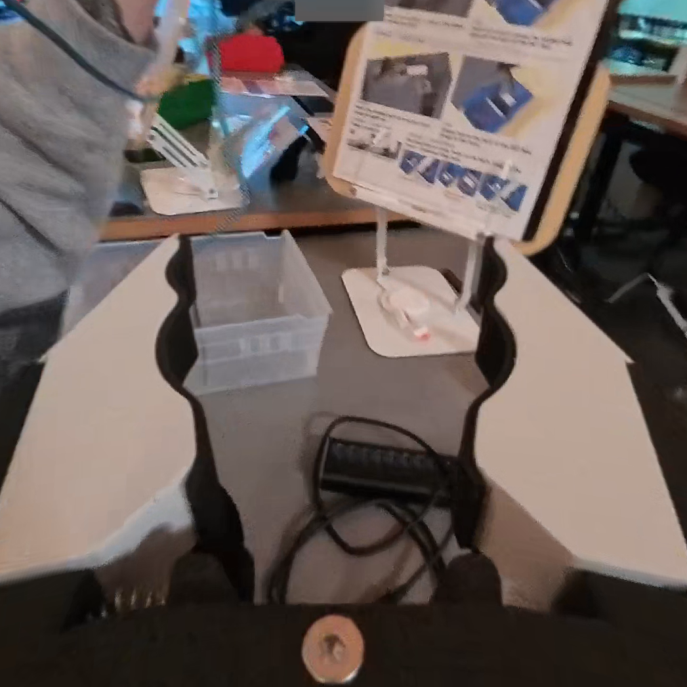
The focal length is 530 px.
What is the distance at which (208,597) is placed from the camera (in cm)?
6.0

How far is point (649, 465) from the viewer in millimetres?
75

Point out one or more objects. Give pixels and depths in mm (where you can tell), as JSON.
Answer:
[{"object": "white stand", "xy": [411, 306], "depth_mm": 775}, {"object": "grey table", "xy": [274, 436], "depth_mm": 581}, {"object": "black cable", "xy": [356, 539]}, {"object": "black usb hub", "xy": [384, 467], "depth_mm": 531}, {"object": "clear plastic bin", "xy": [254, 313]}, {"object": "printed sheet", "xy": [493, 34], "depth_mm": 573}]

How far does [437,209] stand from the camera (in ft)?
2.17

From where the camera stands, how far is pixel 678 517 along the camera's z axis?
0.07 meters

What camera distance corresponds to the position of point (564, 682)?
0.05 metres

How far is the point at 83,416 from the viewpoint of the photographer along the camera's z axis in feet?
0.27

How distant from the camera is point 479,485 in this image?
74 millimetres

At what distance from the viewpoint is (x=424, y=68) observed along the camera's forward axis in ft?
2.05
